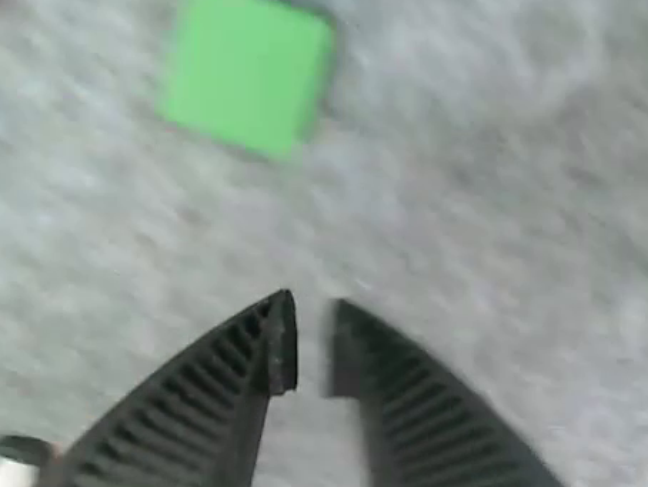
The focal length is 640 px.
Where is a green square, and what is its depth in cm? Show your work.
Location: (249, 54)
Edges: (174, 43), (319, 92)
Size in the image = sqrt((319 - 174)^2 + (92 - 43)^2) = 153 px
Actual size ≈ 3.7 cm
Depth = focal length * actual size / size in the image = 640 * 3.7 / 153 = 15.5 cm
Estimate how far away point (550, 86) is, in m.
0.170
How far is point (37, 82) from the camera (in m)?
0.164
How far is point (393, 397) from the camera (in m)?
0.102
